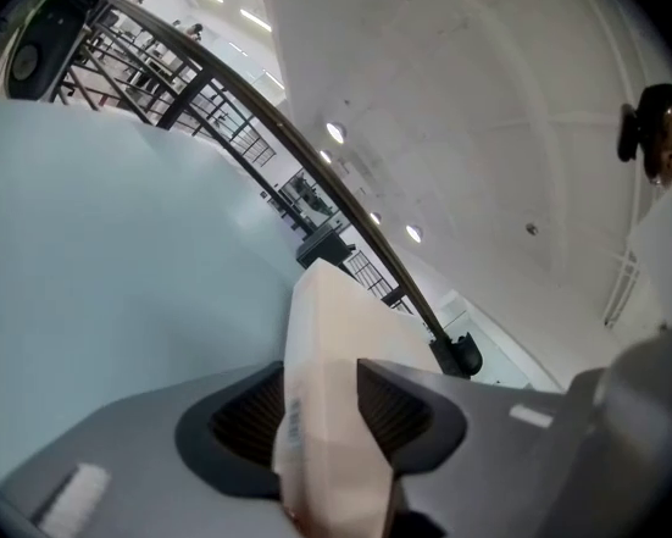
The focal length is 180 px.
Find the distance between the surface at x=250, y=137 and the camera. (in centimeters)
Roughly 398.8 centimeters.
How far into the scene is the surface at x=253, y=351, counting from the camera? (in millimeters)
I'd estimate 156 millimeters.
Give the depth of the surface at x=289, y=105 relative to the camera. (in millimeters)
Estimated at 4111 millimeters.
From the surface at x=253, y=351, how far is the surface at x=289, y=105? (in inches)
~248.5 inches
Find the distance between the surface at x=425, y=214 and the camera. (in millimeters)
About 4970 millimeters from the camera.
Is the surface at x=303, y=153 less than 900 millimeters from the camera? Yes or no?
yes
